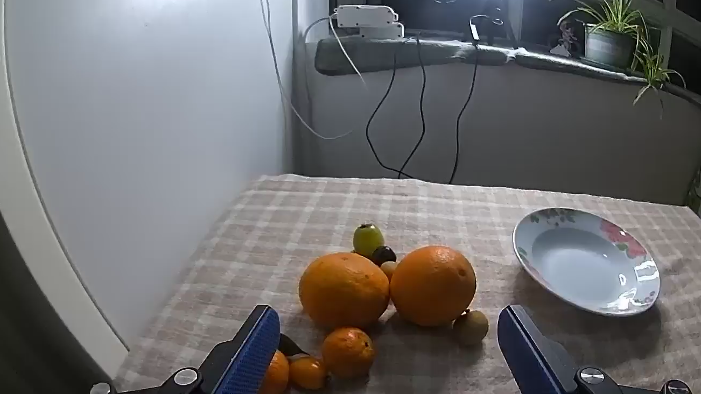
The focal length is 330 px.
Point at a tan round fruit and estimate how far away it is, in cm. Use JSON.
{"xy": [472, 326], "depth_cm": 24.4}
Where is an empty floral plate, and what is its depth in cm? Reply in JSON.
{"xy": [632, 301], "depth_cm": 25.7}
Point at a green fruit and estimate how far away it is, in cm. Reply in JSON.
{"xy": [369, 239], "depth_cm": 34.3}
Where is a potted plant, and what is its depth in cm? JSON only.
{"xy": [608, 35], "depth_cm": 59.5}
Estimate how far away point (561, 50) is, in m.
1.085
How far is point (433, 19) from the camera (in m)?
1.281
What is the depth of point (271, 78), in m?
0.558
